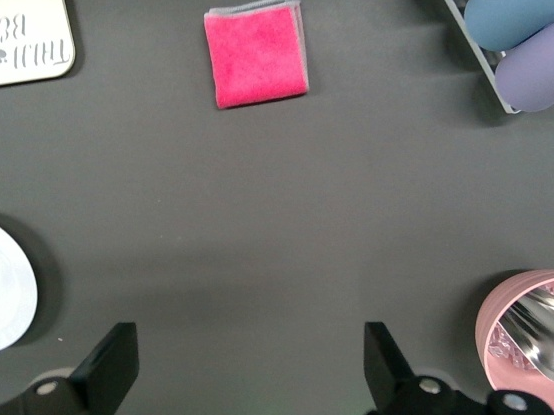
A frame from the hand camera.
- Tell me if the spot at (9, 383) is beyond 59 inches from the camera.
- No
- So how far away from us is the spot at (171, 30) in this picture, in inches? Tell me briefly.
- The spot at (171, 30) sits about 19.5 inches away.
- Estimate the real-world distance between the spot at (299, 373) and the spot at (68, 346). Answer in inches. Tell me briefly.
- Straight line: 14.3 inches.
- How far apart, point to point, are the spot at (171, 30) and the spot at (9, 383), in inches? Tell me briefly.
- roughly 24.0 inches
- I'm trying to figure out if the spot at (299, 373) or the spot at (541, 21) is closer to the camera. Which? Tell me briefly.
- I'd say the spot at (541, 21).
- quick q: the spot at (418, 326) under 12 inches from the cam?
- No
